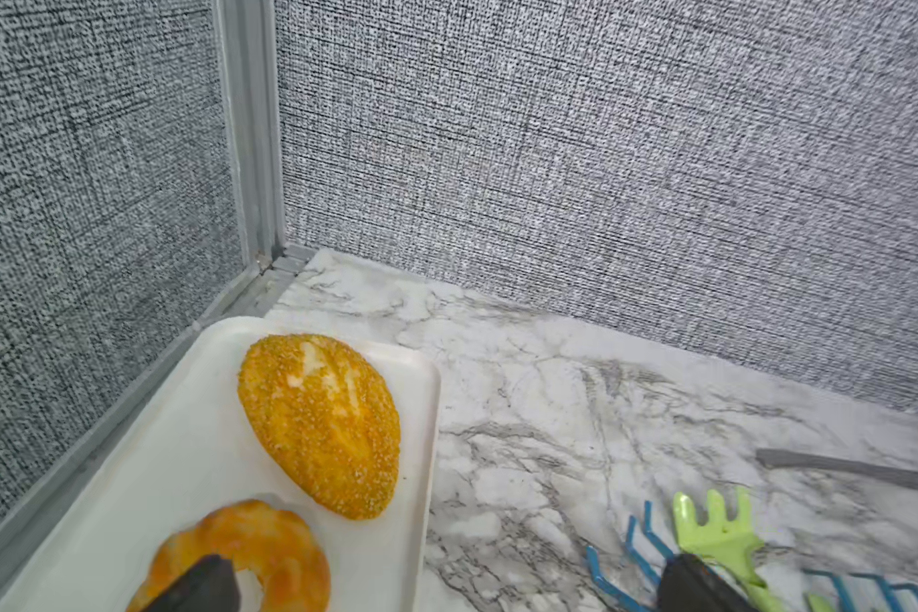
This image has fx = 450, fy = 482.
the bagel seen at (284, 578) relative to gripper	left 8.8 cm / down 14.8 cm / forward 10.2 cm
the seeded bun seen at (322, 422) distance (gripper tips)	22.0 cm
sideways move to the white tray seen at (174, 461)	left 18.6 cm
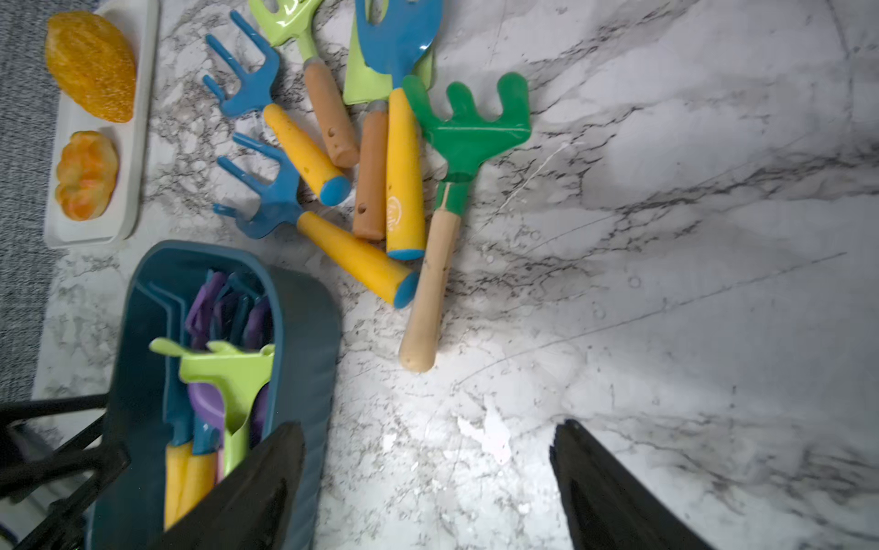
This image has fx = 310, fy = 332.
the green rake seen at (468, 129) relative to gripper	right 2.3 cm / up 7.4 cm / forward 13.9 cm
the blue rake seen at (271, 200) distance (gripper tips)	23.7 cm
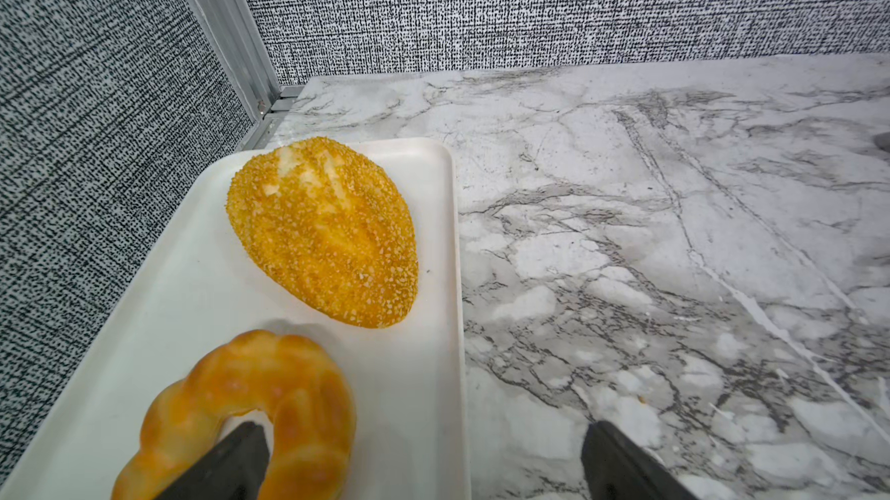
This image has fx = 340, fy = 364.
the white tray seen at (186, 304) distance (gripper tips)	19.6 cm
